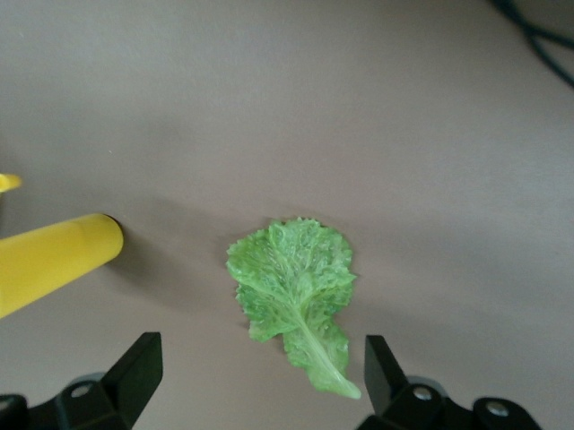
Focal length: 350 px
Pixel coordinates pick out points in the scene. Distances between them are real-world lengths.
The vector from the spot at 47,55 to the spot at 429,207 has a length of 37 cm.
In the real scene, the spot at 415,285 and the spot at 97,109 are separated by 33 cm, point to point.
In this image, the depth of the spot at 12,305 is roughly 22 cm.
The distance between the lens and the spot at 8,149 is 33 cm.
